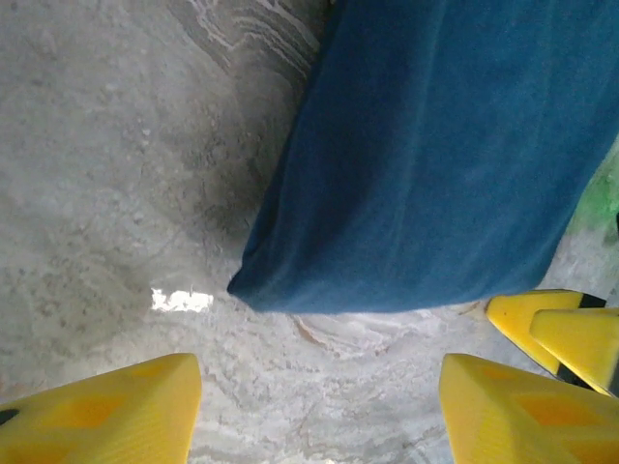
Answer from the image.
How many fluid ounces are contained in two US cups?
Two US cups contain 16 US fluid ounces.
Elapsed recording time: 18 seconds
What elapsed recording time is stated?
18 seconds
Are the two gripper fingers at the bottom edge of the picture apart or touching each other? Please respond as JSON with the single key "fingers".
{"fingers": "apart"}
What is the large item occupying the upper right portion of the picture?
It is a piece of dark blue fabric.
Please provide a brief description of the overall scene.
A piece of dark blue cloth lies across a grey, marble-patterned surface. Two yellow gripper fingers enter from the bottom corners, and further yellow and black parts are visible at the right edge. A small bright reflection shines on the surface to the left of the cloth.
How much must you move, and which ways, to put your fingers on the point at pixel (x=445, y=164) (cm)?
right: 4.3, up: 3.7 and forward: 5.9
